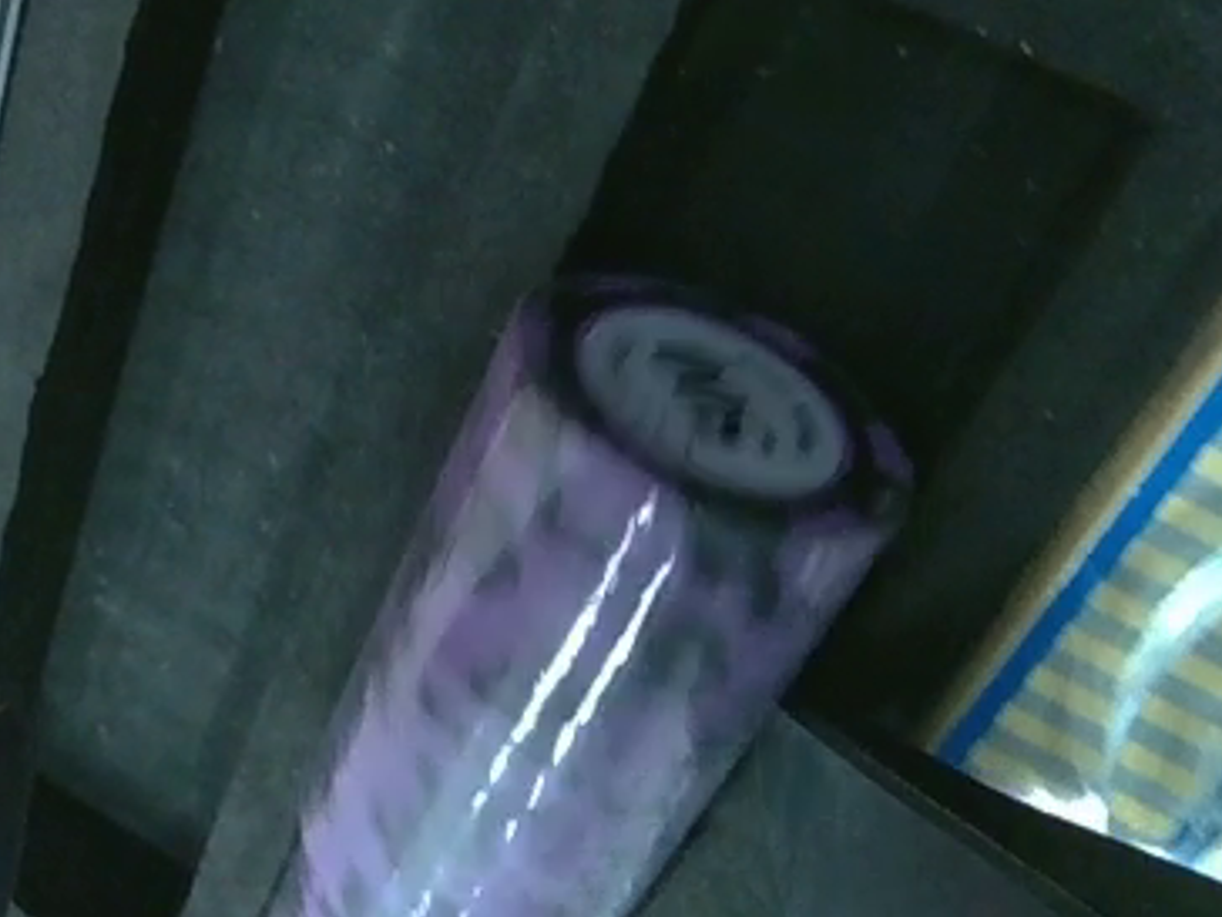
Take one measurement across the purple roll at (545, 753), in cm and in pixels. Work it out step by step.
Real size ≈ 3.9 cm
Opposite edges: (361, 670), (697, 822)
Size in pixels = √((697 − 361)² + (822 − 670)²) = 369 px
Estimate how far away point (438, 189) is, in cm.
17.0
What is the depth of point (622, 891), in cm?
15.6
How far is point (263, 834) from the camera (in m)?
0.192
